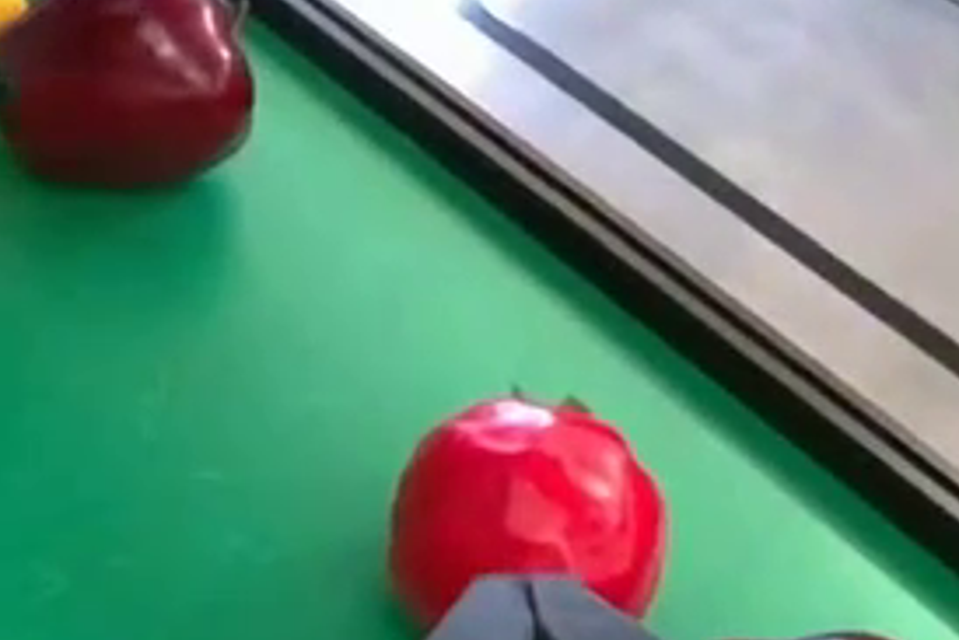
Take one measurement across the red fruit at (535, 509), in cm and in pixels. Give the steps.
True span ≈ 6.6 cm
Endpoints: (392, 521), (658, 499)
Span in pixels = √((658 − 392)² + (521 − 499)²) = 267 px
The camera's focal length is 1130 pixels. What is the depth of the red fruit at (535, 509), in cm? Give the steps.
Depth = focal length × true span ÷ span in pixels = 1130 × 6.6 ÷ 267 = 27.9 cm
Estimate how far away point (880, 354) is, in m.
1.809
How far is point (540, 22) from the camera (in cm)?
224.4
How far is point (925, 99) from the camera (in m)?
2.365
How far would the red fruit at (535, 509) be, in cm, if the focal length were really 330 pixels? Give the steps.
Depth = focal length × true span ÷ span in pixels = 330 × 6.6 ÷ 267 = 8.2 cm
